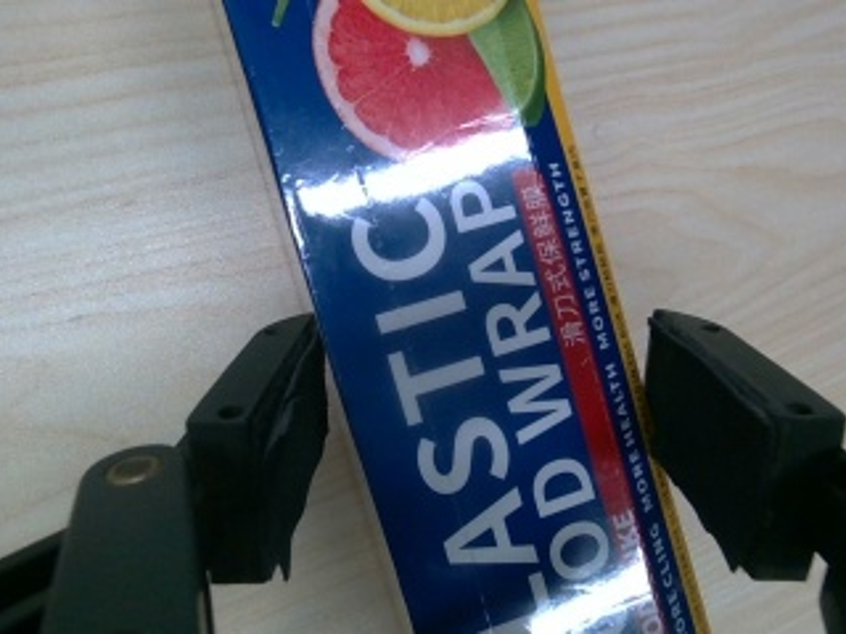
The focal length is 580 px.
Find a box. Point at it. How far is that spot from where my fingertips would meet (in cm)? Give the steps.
Where the fingertips would meet: at (477, 355), depth ≈ 11.4 cm
Box: at (461, 328), depth ≈ 7.4 cm
Ahead = object depth - fingertip depth = 7.4 - 11.4 = -4.0 cm
Right of the fingertips ≈ -0.5 cm
Down from the fingertips ≈ -0.6 cm
Total distance = √(ahead² + right² + down²) = √((-4.0)² + (-0.5)² + (-0.6)²) = 4.1 cm
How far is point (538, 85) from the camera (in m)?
0.08
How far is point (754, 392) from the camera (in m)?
0.07
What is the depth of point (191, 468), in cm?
6.7
